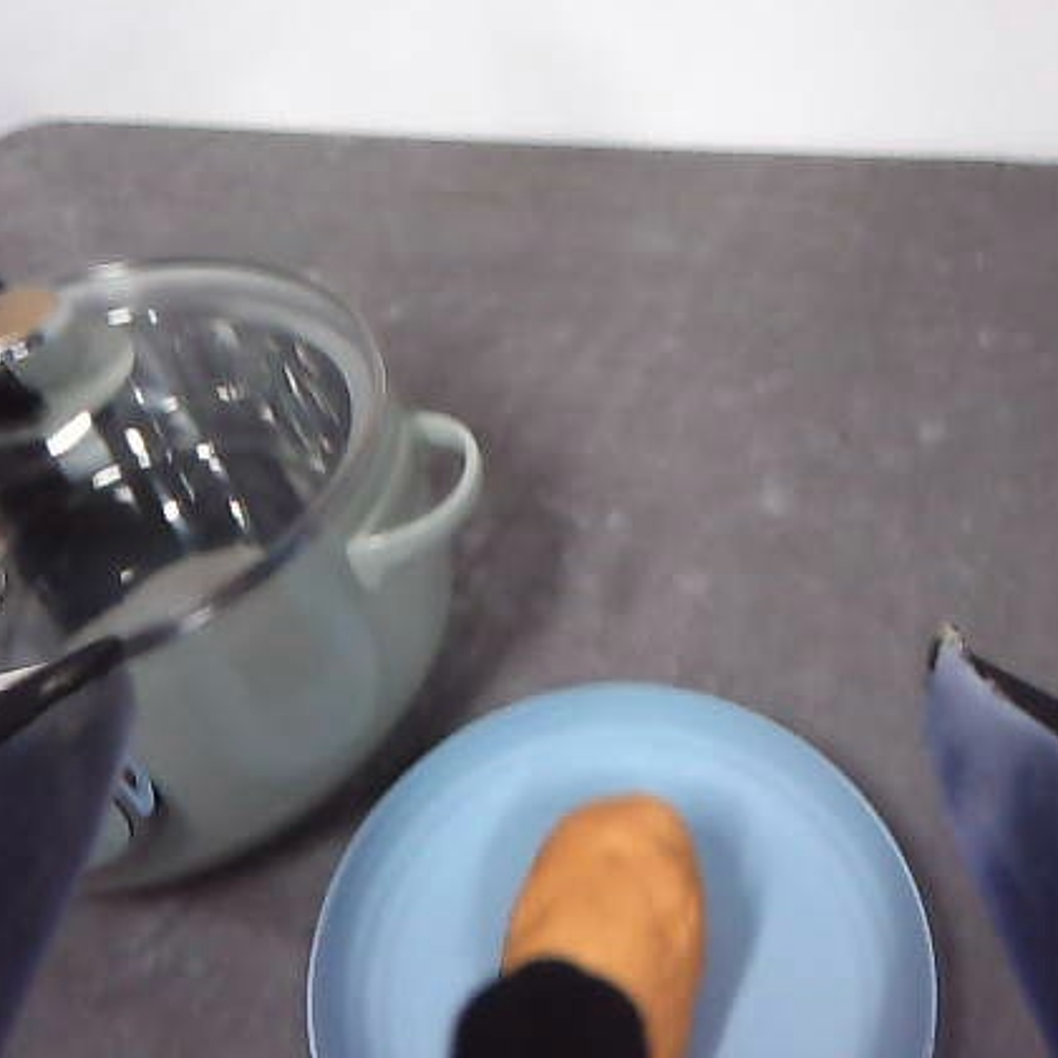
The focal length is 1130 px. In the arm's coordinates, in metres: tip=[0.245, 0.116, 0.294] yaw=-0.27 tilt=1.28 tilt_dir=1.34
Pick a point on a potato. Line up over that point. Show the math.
Potato: at (608, 905)
Spot straight below the gripper: below the picture
Offset right in the picture: about 0.001 m
Offset up in the picture: about 0.096 m
Picture right, in the arm's axes = (cos(yaw), sin(yaw)) = (cos(-0.27), sin(-0.27)) = (0.964, -0.267)
Picture up, in the arm's axes = (-sin(yaw), cos(yaw)) = (0.267, 0.964)
Move = offset right * picture right + offset up * picture up = 0.001 * (0.964, -0.267) + 0.096 * (0.267, 0.964) = (0.027, 0.092) m
Goal = tip + move = (0.245, 0.116) + (0.027, 0.092) = (0.272, 0.208) m
Length of the move = sqrt(0.027^2 + 0.092^2) = 0.096 m
Lined up before moving (within 0.02 m)? 0.096 >= 0.02, so no
